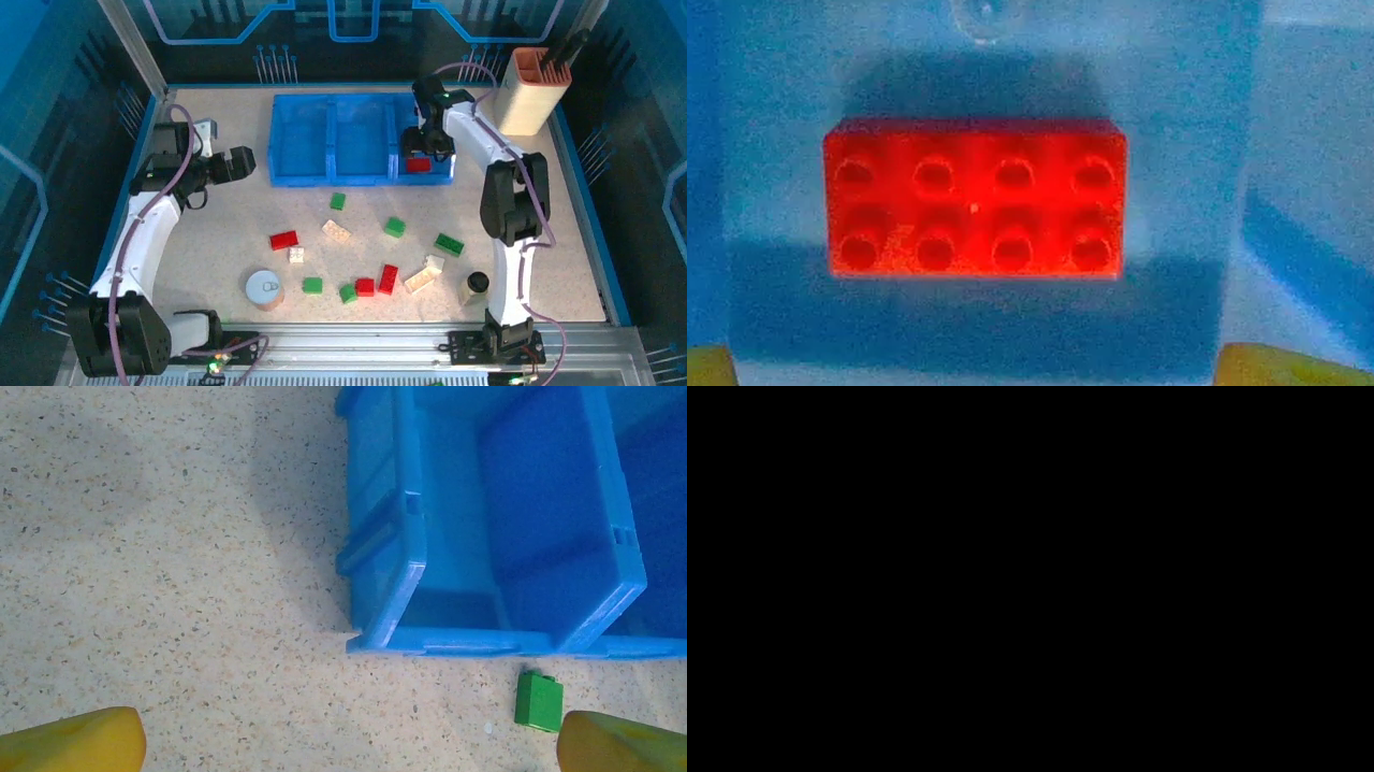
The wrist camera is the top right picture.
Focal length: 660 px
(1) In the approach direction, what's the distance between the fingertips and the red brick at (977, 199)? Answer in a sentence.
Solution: To be level with the red brick at (977, 199), the gripper must still advance 5.0 centimeters.
